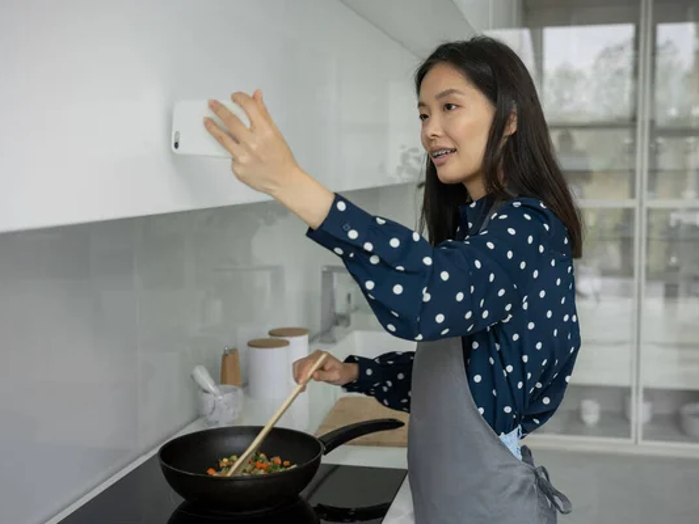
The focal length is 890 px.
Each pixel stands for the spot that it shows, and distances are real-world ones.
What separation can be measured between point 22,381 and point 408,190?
5.90ft

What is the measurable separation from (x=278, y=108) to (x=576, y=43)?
270 centimetres

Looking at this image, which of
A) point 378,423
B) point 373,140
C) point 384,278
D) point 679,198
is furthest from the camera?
point 679,198

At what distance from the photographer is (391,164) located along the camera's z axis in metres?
2.10

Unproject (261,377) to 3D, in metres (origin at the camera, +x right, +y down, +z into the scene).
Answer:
(-0.19, 0.26, 1.97)

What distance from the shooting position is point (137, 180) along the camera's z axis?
0.85m

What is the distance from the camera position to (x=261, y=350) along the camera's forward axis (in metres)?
1.95

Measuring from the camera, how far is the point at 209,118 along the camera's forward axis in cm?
89

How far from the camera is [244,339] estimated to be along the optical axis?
6.89 feet

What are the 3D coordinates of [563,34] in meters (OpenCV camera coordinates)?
(0.88, -0.93, 3.64)

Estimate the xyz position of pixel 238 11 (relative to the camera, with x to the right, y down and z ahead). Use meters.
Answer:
(-0.14, -0.31, 1.10)

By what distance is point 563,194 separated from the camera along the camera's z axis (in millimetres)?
1267

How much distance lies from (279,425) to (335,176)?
586mm

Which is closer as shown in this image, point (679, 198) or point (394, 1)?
point (394, 1)

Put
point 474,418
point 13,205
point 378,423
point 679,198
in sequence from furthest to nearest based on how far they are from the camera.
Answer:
point 679,198
point 378,423
point 474,418
point 13,205

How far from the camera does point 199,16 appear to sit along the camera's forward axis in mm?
986

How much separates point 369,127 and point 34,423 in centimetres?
89

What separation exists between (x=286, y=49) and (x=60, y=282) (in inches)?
19.3

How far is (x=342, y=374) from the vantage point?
1471mm

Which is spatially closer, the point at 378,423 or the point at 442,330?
the point at 442,330

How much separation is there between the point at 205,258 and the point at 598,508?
6.31ft

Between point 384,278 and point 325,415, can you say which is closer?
point 384,278

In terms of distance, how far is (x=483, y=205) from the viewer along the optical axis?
4.33 ft
